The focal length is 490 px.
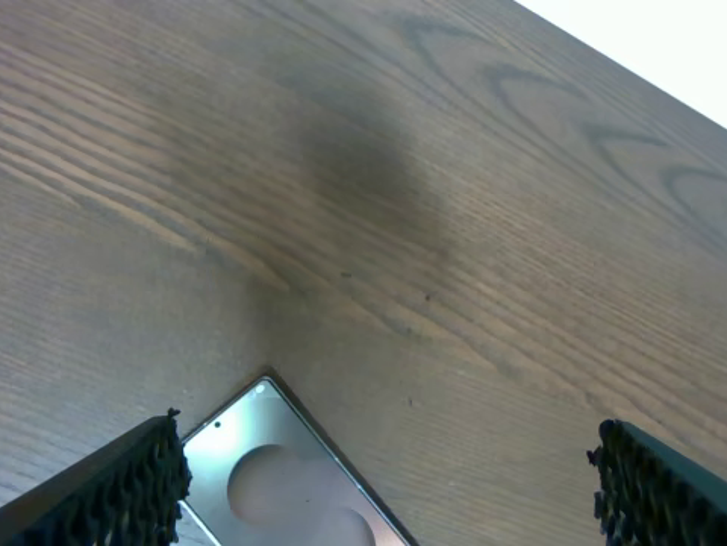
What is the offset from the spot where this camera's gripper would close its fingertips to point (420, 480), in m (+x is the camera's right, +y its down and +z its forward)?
(0.031, 0.103, 0.228)

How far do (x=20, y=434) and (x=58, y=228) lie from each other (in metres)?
0.117

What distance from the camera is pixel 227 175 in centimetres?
34.3

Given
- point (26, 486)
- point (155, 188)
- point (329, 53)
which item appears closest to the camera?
point (26, 486)

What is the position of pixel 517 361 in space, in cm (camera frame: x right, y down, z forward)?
(11.7, 6.7, 36.5)

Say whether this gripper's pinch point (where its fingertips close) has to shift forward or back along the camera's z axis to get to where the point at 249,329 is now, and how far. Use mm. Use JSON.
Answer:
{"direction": "forward", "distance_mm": 225}

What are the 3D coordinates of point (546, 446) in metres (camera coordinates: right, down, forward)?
(0.135, 0.128, 0.353)

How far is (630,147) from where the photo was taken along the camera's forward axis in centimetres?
46.1

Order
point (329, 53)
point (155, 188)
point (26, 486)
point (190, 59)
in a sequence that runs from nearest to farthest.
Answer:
point (26, 486) → point (155, 188) → point (190, 59) → point (329, 53)

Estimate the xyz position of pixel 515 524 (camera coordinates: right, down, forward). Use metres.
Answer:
(0.106, 0.174, 0.332)

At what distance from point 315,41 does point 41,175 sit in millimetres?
215

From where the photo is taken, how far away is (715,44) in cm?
43.7

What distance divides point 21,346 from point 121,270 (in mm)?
64

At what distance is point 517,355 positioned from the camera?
0.367 metres

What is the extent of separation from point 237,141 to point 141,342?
148mm

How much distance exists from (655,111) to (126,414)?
1.769 feet

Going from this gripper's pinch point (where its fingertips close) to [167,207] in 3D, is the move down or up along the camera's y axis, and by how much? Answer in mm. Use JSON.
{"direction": "up", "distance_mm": 76}

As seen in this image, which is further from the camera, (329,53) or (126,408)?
(329,53)

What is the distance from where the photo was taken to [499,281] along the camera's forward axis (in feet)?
1.244

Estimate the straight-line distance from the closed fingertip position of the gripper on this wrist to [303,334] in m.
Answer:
0.238

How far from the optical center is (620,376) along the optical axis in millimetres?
387

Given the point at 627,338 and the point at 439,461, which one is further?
the point at 627,338

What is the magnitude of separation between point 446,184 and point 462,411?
17.5cm

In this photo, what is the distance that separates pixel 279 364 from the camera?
319 millimetres

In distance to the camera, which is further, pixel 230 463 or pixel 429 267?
pixel 429 267

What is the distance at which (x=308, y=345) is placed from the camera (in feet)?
1.073

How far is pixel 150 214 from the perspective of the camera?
0.323 m
